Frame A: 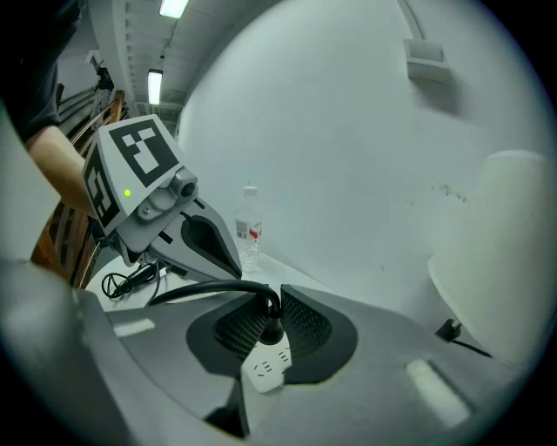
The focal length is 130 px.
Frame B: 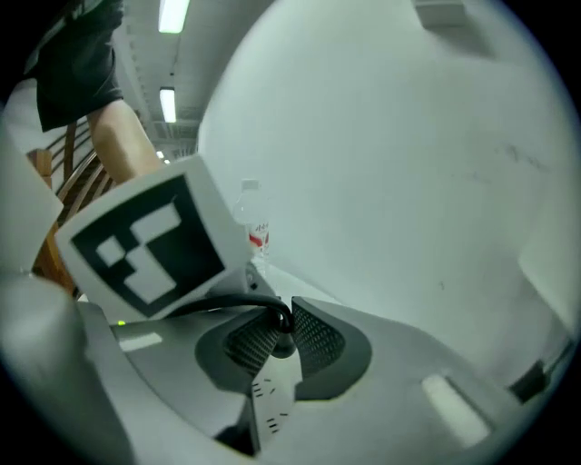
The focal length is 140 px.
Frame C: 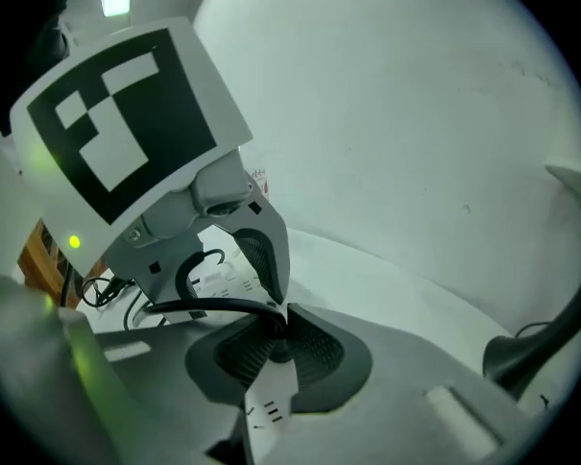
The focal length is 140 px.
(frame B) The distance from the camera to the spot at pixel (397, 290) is 6.8 inches.
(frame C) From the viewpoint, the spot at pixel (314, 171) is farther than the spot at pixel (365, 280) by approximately 2.9 inches.
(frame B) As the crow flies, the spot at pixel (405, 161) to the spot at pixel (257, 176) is 16.3 inches.
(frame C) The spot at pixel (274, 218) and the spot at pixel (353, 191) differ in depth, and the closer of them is the spot at pixel (274, 218).
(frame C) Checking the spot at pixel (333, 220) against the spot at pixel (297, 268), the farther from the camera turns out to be the spot at pixel (333, 220).
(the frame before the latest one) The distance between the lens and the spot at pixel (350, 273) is 9.3 inches.
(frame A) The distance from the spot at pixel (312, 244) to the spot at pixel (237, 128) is 22.8 inches.
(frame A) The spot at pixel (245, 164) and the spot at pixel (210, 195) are 18.2 inches apart.
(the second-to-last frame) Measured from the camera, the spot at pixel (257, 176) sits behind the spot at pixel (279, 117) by 5.1 inches.
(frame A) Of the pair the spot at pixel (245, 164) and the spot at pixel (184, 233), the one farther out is the spot at pixel (245, 164).
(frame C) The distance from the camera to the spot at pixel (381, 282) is 7.4 inches.
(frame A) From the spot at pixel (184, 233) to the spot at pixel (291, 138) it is 14.0 inches.
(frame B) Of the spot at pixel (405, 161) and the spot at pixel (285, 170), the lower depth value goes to the spot at pixel (405, 161).
